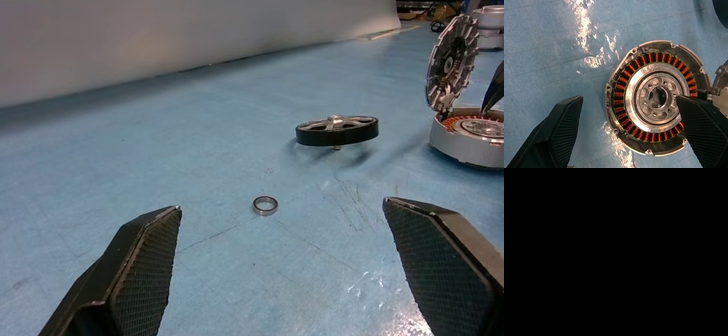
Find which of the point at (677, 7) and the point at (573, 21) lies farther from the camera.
the point at (677, 7)

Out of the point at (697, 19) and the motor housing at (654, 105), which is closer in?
the motor housing at (654, 105)

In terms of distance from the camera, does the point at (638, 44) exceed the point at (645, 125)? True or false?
true

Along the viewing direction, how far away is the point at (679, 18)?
6.4 inches

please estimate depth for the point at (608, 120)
5.2 inches

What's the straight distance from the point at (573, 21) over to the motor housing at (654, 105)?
4.5 inches

